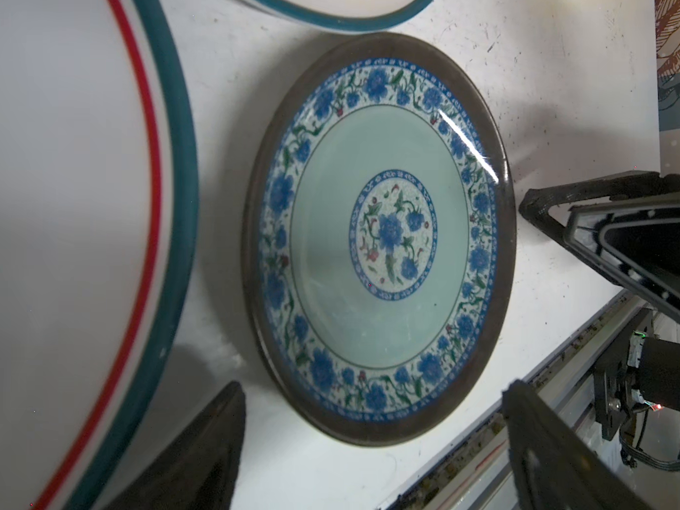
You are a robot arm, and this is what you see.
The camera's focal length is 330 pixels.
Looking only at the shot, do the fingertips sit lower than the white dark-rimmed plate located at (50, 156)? Yes
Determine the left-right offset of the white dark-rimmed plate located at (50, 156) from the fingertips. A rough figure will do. Left: 0.08 m
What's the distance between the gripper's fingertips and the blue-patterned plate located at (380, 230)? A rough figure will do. Approximately 0.06 m
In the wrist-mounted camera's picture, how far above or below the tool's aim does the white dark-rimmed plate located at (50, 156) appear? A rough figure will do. Up: 0.06 m
